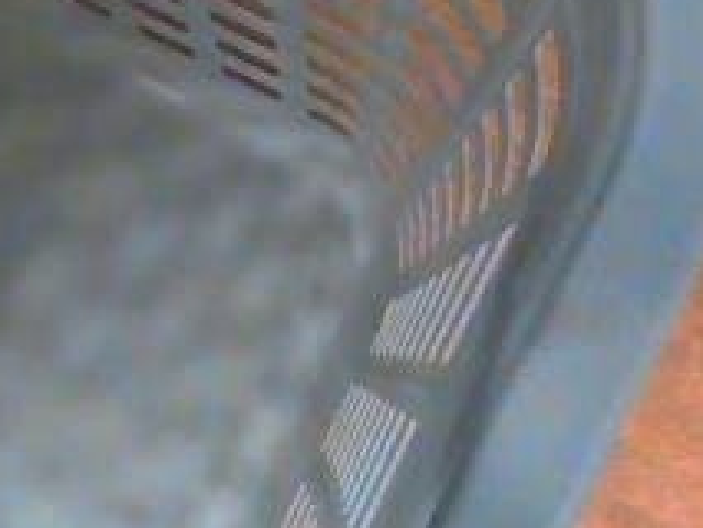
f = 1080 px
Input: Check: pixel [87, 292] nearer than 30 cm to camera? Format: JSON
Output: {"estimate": false}
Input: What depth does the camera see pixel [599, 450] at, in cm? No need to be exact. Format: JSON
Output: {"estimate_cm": 14}
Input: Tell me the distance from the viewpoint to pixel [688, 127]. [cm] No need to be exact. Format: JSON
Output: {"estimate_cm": 14}
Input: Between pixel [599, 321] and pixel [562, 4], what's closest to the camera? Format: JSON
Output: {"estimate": "pixel [599, 321]"}
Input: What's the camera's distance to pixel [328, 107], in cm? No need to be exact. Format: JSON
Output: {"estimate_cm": 37}
